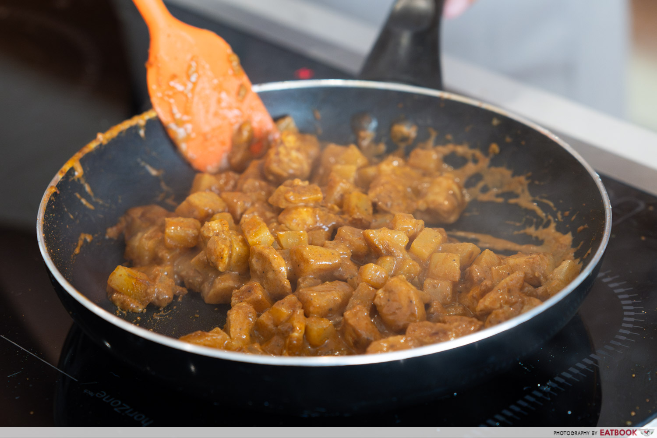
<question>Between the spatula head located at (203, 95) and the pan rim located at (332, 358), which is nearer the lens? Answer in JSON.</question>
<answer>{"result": "pan rim"}</answer>
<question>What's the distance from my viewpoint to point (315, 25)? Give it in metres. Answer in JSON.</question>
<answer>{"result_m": 0.600}</answer>
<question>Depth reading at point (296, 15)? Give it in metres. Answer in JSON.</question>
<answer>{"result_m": 0.612}</answer>
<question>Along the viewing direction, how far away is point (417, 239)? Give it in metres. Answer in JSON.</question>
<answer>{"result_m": 0.399}</answer>
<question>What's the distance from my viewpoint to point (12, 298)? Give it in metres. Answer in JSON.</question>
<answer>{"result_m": 0.387}</answer>
